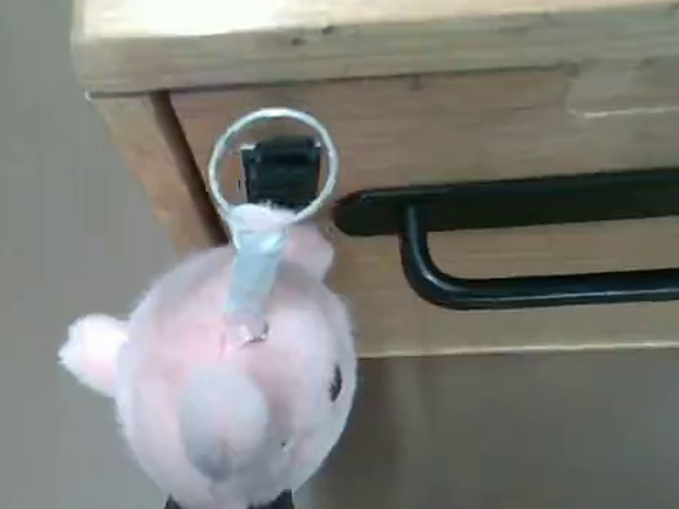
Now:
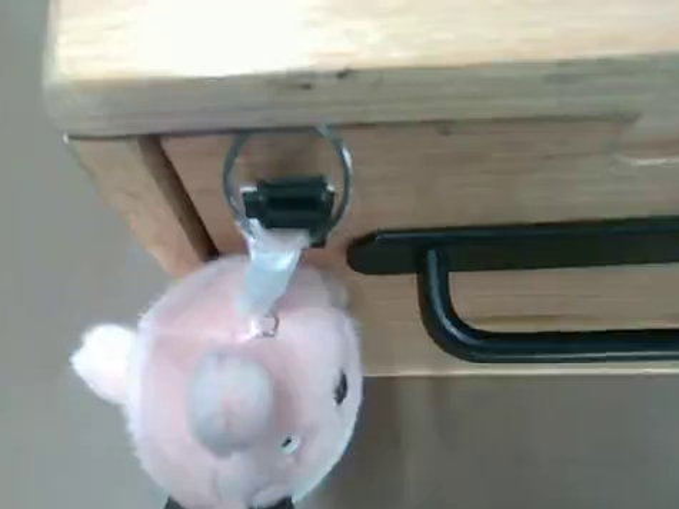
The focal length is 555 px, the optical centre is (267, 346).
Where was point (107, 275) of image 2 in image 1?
[104, 266]
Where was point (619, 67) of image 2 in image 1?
[559, 20]
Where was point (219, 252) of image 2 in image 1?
[218, 215]
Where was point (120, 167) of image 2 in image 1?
[132, 125]
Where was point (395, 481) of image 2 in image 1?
[386, 457]
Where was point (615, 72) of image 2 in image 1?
[556, 24]
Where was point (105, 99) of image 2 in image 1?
[122, 56]
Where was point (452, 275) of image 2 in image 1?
[431, 234]
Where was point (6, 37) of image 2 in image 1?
[0, 39]
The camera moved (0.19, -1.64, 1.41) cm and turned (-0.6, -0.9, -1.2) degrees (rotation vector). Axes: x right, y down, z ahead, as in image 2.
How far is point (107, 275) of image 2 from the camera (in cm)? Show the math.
Same point in image 1: (104, 266)
Lens distortion: small
With the camera's turn undone = (104, 266) rotated by (0.6, 0.9, 1.2) degrees = (115, 257)
Shift in y = 257 - 275 = -18 px
Pixels from centre = 257 - 346 = -89 px
Depth = (focal length * move down - pixels from centre * move ahead) / shift = (555 * (-1.64) - (-89) * 1.41) / (-18) = (-910.2 - (-125.49)) / (-18) = -784.71 / (-18) = 43.6 cm
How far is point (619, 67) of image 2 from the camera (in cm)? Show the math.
Same point in image 1: (559, 20)
Lens distortion: small
With the camera's turn undone = (559, 20) rotated by (0.6, 0.9, 1.2) degrees = (579, 16)
Shift in y = 16 - 67 = -51 px
Pixels from centre = 16 - 346 = -330 px
Depth = (focal length * move down - pixels from centre * move ahead) / shift = (555 * (-1.64) - (-330) * 1.41) / (-51) = (-910.2 - (-465.3)) / (-51) = -444.9 / (-51) = 8.7 cm
